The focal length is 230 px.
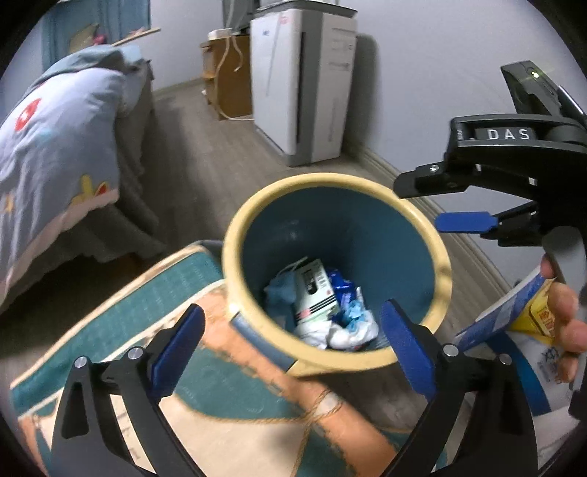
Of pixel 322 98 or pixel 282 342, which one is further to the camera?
pixel 322 98

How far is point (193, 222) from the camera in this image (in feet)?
1.998

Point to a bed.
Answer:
[138, 153]

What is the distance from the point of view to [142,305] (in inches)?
8.16

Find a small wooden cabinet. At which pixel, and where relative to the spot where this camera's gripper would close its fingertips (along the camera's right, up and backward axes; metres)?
(231, 73), offset (-0.326, 0.914, -0.774)

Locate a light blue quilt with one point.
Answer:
(54, 146)

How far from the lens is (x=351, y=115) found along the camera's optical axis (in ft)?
2.524

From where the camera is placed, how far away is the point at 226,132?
3.286 feet

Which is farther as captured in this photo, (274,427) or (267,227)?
(267,227)

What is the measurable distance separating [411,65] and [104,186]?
781mm

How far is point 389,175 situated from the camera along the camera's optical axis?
0.718 meters

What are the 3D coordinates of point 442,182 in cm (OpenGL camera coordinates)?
(8.5, 3.4, -10.6)

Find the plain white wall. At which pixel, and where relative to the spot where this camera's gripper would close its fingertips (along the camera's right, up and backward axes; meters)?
[422, 73], offset (0.363, 0.511, -0.295)

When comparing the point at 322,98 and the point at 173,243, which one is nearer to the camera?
the point at 173,243

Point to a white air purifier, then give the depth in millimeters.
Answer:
[304,84], 565 millimeters

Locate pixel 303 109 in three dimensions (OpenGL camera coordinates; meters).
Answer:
(0.030, 0.425, -0.633)

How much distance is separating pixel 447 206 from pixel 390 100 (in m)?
0.380

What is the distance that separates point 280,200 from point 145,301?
0.701 ft

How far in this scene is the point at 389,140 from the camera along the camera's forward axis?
0.665 metres

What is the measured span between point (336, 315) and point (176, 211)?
562 mm

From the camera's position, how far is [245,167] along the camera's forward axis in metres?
0.790

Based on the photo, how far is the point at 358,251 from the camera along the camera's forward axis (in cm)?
39.0
